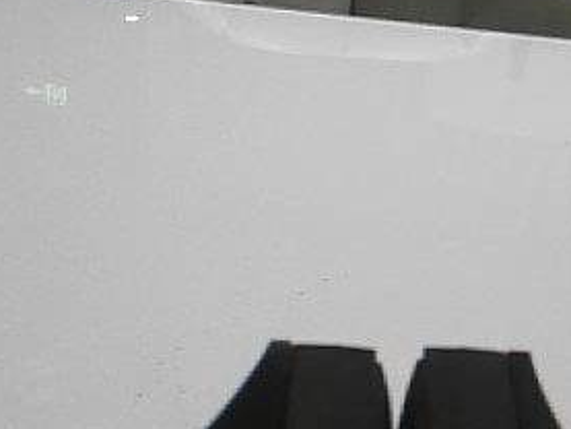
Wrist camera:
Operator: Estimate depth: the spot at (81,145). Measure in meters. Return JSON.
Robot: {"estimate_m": 0.609}
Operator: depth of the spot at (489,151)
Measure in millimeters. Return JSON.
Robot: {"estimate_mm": 635}
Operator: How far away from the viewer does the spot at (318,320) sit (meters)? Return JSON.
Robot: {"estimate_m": 0.454}
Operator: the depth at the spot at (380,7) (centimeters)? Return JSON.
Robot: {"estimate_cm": 115.1}
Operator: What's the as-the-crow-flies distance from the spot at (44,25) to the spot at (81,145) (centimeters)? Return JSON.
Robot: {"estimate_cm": 23.1}
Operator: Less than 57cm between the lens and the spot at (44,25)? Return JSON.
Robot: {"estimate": false}
